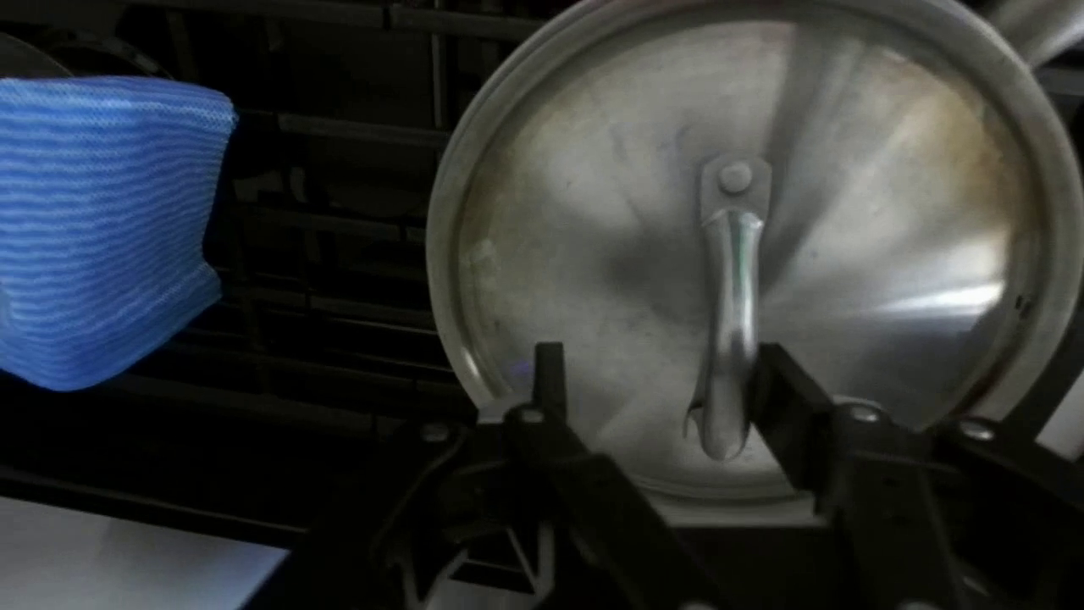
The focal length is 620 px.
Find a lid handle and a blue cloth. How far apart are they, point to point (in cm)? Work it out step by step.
Lid handle: pixel (735, 296), depth ≈ 17.3 cm
Blue cloth: pixel (102, 228), depth ≈ 26.8 cm
Difference across the image ≈ 24.6 cm
Depth difference = 26.8 − 17.3 = 9.5 cm
Distance = √(difference across the image² + depth difference²) = √(24.6² + 9.5²) = 26.4 cm
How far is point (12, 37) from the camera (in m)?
0.298
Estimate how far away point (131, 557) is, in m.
0.352
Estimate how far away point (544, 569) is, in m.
0.108
